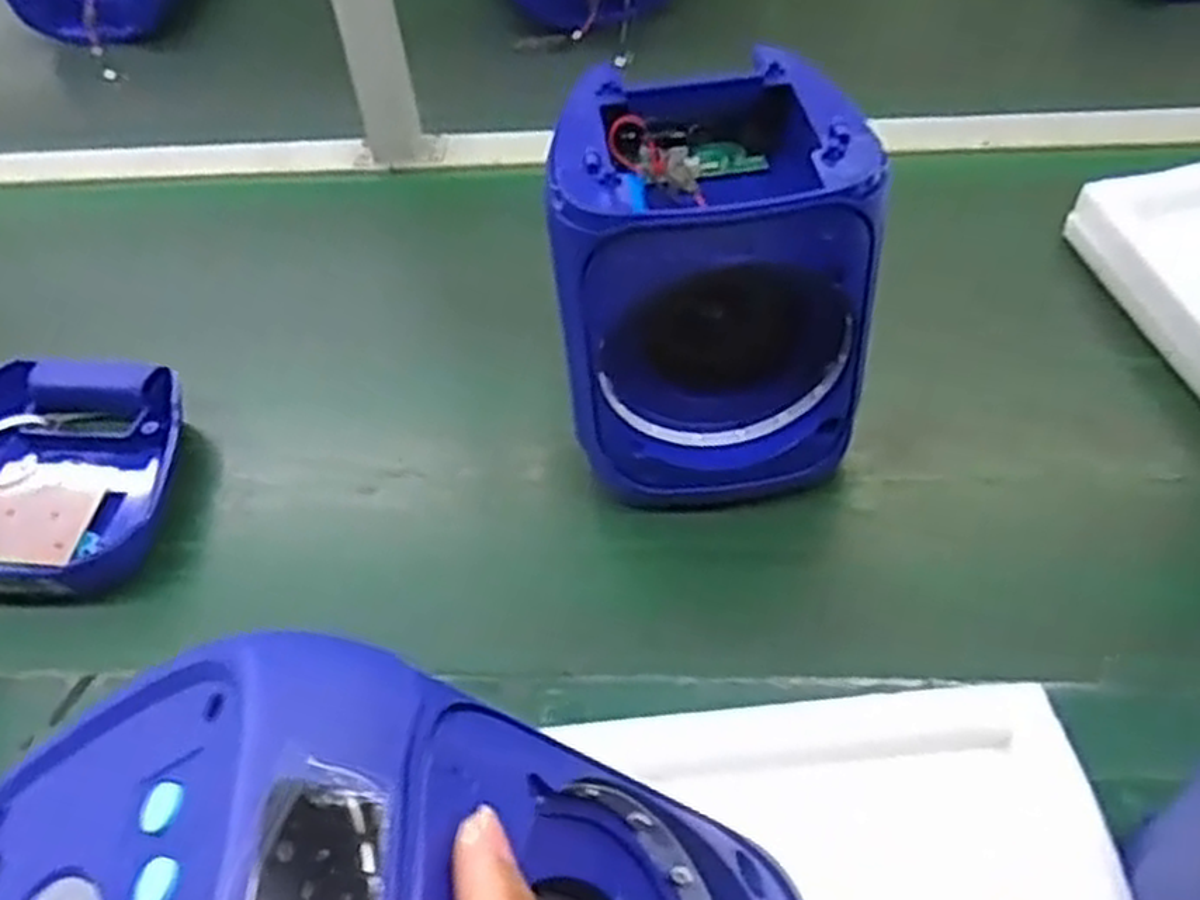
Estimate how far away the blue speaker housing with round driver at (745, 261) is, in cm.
61.0
